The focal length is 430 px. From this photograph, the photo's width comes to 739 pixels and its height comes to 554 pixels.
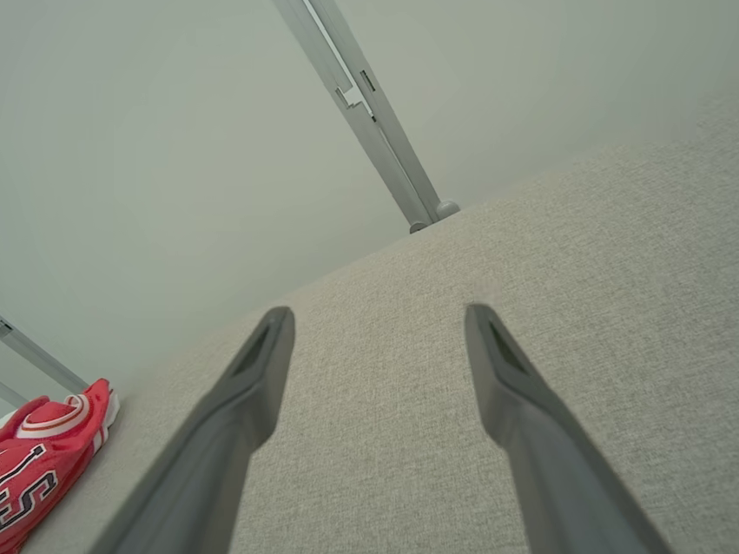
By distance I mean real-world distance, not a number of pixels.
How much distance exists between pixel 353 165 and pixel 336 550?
63.4cm

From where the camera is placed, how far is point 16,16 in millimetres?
659

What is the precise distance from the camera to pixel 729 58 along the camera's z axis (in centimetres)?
62.1

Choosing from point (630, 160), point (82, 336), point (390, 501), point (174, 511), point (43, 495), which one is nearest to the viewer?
point (174, 511)

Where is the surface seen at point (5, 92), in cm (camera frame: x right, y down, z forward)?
(-64.1, -32.6, 72.5)

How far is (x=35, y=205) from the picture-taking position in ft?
2.77

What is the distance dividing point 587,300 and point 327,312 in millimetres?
240

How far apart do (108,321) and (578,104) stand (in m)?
1.07

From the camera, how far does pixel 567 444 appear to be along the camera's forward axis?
0.07m

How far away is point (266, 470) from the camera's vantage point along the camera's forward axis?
0.30 m

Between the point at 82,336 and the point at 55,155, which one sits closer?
the point at 55,155

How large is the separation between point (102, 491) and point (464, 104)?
0.70 m

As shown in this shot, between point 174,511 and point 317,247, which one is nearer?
point 174,511

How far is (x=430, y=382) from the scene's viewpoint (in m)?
0.28

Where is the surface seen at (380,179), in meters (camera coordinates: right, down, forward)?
(0.020, -0.173, 0.769)

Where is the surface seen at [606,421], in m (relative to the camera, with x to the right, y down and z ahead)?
(0.112, 0.069, 0.202)

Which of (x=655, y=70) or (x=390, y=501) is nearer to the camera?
(x=390, y=501)

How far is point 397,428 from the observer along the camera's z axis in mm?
263

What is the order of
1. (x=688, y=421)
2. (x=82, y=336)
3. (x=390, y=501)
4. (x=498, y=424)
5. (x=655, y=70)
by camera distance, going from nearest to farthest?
(x=498, y=424)
(x=688, y=421)
(x=390, y=501)
(x=655, y=70)
(x=82, y=336)

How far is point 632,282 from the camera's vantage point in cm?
25.4

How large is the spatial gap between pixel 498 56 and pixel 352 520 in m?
0.66

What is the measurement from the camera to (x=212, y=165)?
2.541ft

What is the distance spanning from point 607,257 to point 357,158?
53.9cm
